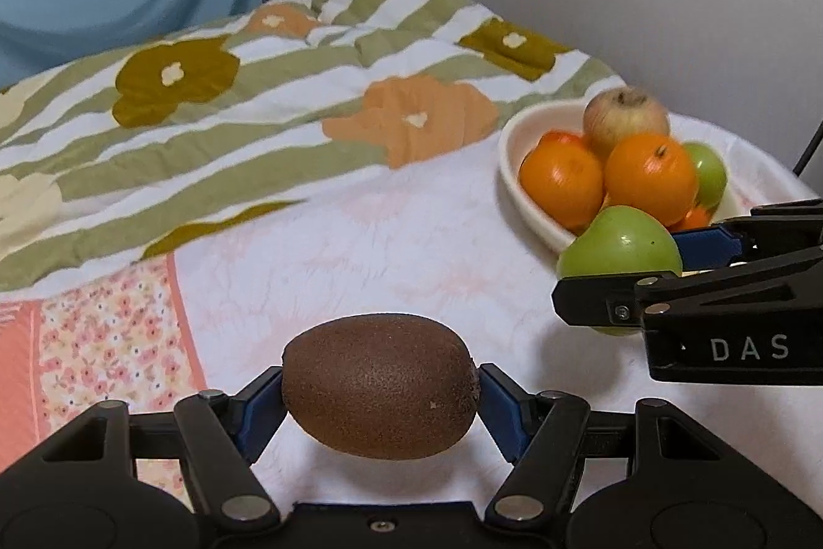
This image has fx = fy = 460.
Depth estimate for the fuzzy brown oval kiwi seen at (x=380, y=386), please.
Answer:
126 millimetres.
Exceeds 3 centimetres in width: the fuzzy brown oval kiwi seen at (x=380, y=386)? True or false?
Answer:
True.
